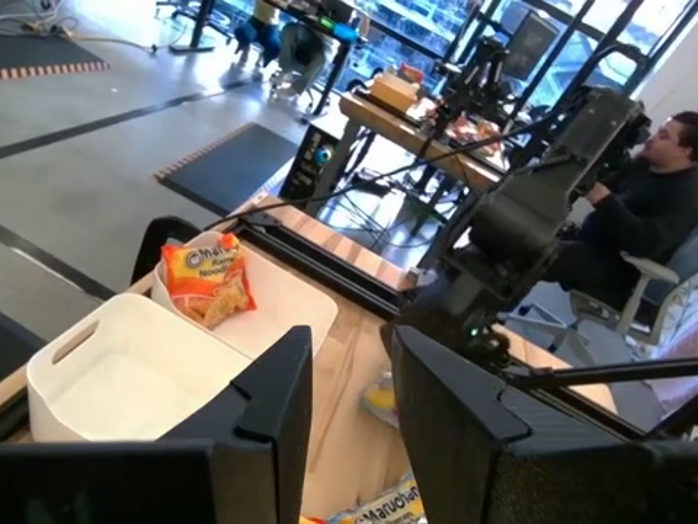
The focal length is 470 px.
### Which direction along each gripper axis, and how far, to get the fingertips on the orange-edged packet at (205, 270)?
12.8 cm to the left; 13.1 cm down; 40.4 cm forward

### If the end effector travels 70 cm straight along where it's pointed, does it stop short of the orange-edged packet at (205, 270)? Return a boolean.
false

